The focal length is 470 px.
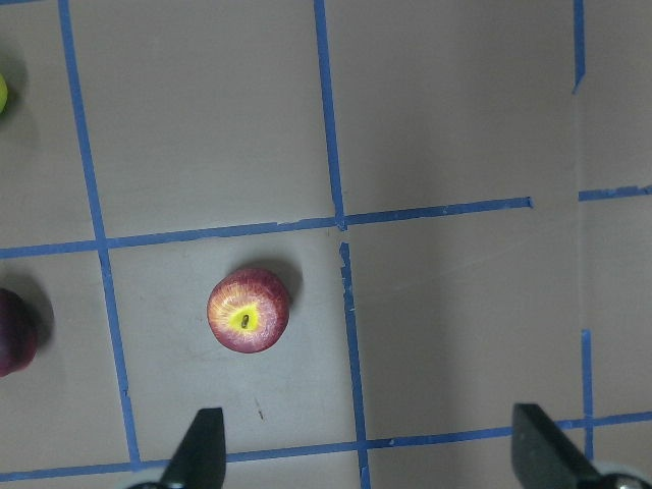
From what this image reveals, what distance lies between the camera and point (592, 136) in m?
0.462

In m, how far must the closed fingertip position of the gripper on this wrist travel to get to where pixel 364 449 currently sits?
0.377

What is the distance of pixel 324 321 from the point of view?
0.484 m

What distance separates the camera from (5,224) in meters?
0.469

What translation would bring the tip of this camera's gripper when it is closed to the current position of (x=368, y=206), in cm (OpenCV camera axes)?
(2.7, -9.7, 30.9)

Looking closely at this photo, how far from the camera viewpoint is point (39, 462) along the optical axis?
0.500m

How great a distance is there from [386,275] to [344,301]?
50mm

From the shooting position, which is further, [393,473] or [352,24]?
[393,473]

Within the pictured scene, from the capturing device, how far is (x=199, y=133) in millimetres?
459

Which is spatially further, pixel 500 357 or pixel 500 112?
pixel 500 357

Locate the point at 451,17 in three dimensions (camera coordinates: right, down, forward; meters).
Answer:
(0.117, -0.217, 0.447)

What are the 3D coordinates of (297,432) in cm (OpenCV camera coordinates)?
(-3.2, 19.6, 49.9)

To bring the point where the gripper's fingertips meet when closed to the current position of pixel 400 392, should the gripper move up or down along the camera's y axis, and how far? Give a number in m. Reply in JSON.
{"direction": "down", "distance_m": 0.096}

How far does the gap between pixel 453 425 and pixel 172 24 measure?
0.490 m

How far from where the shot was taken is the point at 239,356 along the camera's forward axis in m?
0.488

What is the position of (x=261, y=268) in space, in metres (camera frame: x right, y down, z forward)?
(-0.068, 0.022, 0.477)

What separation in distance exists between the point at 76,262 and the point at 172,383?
157 millimetres

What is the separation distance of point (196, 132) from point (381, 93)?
0.602ft

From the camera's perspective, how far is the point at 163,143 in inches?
18.12

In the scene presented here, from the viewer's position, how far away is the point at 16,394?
0.491 m

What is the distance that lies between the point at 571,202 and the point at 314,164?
25.8 centimetres

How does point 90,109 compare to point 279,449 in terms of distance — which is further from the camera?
point 279,449

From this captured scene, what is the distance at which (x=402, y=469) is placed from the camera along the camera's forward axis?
0.504 metres

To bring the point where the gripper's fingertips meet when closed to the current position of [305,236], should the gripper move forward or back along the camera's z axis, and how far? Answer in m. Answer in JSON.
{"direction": "forward", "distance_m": 0.312}

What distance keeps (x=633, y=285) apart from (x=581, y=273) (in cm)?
5.6
